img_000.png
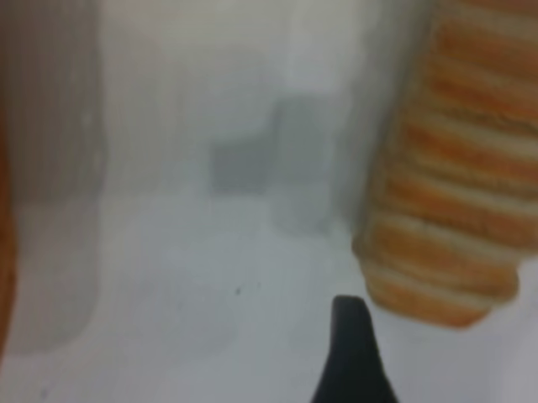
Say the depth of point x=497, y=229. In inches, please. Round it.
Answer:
7
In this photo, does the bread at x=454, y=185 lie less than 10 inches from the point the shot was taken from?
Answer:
yes
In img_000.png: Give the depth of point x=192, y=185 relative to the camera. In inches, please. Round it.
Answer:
8
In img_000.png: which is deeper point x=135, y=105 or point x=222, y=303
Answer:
point x=222, y=303
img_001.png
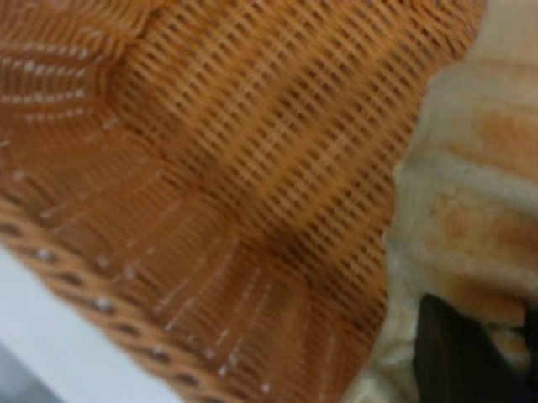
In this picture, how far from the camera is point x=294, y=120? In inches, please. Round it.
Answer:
9
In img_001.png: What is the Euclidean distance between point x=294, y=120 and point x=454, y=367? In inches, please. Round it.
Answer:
6
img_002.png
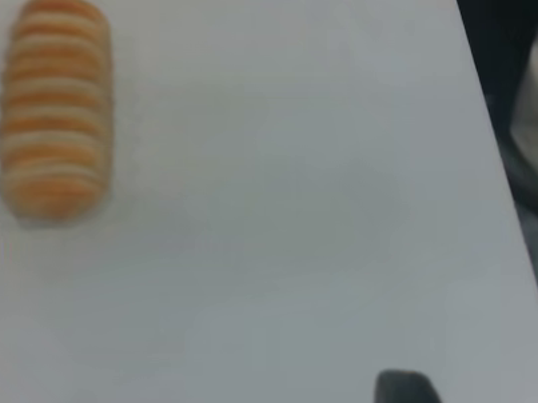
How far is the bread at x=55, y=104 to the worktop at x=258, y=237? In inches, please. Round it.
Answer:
6
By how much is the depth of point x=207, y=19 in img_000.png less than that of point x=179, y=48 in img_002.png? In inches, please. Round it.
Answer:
14
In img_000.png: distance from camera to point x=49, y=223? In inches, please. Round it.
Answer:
8
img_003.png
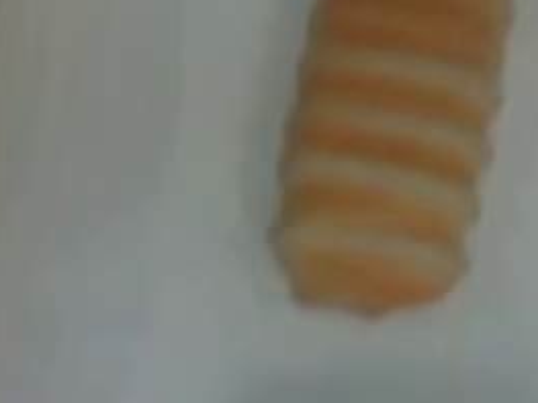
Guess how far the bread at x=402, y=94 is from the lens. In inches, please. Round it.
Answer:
15
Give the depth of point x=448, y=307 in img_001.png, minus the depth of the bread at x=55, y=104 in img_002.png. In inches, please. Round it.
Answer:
-14
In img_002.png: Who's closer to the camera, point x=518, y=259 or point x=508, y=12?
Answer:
point x=518, y=259
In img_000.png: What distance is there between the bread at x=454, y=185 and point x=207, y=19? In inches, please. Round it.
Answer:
4
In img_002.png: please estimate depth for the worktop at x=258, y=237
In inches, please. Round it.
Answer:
19
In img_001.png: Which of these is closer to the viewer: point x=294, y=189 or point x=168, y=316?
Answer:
point x=168, y=316
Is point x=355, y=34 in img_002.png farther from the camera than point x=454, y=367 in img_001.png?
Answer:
yes
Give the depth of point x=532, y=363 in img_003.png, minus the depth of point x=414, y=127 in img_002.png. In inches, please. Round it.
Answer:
-6
